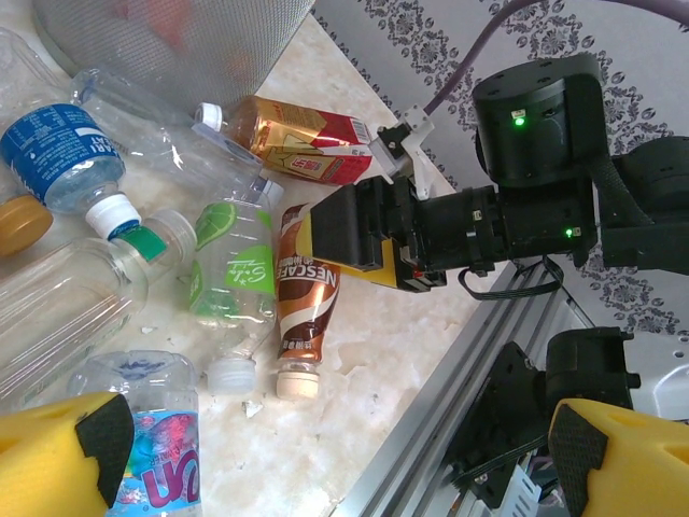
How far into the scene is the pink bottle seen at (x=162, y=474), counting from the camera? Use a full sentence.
From the viewpoint of this photo, the pink bottle seen at (x=162, y=474) is 8.2 inches away.
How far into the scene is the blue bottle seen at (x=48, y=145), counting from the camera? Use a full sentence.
From the viewpoint of this photo, the blue bottle seen at (x=48, y=145) is 10.6 inches away.
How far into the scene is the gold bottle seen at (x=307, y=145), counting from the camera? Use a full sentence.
From the viewpoint of this photo, the gold bottle seen at (x=307, y=145) is 16.4 inches away.
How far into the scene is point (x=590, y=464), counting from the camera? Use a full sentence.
From the viewpoint of this photo, point (x=590, y=464) is 3.2 inches away.
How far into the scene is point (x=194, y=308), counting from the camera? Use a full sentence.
From the viewpoint of this photo, point (x=194, y=308) is 11.9 inches away.
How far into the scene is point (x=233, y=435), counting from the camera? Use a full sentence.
From the viewpoint of this photo, point (x=233, y=435) is 12.0 inches away.
